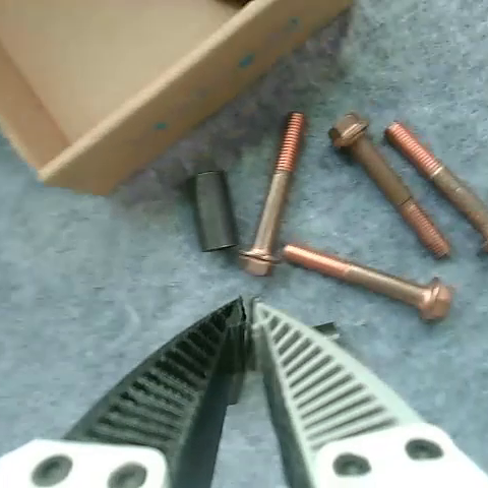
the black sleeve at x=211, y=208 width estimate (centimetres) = 1.5
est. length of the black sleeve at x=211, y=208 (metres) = 0.035
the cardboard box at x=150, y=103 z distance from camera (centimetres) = 17.1
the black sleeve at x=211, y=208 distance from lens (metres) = 0.202
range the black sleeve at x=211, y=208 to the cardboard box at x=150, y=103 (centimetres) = 5.2
